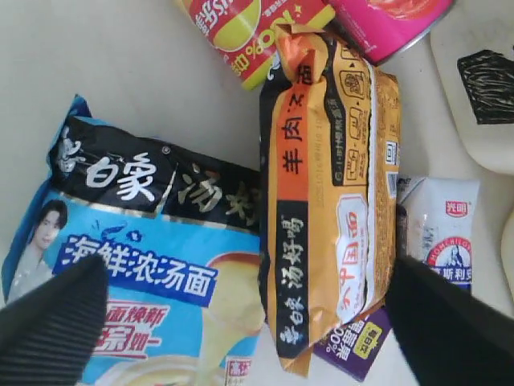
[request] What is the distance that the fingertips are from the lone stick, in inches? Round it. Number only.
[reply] not visible
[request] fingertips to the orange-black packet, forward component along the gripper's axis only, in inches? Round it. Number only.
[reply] 3
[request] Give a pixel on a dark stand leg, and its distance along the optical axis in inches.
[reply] not in view
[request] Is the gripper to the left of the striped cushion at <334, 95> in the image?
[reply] striped cushion not visible
